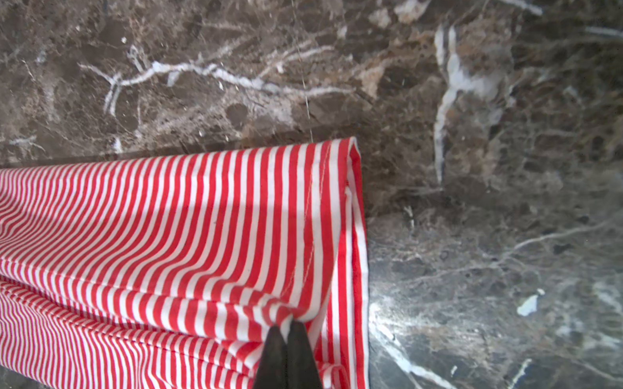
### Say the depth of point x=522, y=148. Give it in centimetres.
13.1 cm

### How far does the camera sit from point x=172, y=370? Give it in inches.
7.3 in

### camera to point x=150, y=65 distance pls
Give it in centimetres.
18.3 cm

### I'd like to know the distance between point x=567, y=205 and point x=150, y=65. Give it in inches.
10.1 in

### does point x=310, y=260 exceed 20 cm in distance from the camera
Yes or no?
no

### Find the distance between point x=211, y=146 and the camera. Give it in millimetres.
177 mm

